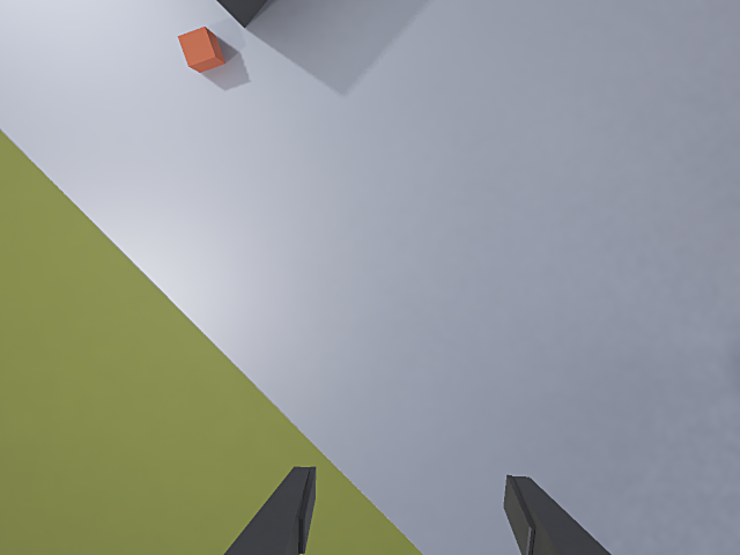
### What distance is the block located at 201,50 from the camera at?
around 35.3 cm

### Work out whether the surface at 466,547 or the surface at 9,303 is the more distant one.
the surface at 9,303

### camera distance: the surface at 249,383 less than the surface at 324,147? Answer yes or no.
no

### distance from camera to the surface at 123,370?
around 111.6 cm

### How far is the block located at 201,50 away from the surface at 123,370?
around 96.3 cm

### Estimate depth: the surface at 221,554.
around 120.3 cm

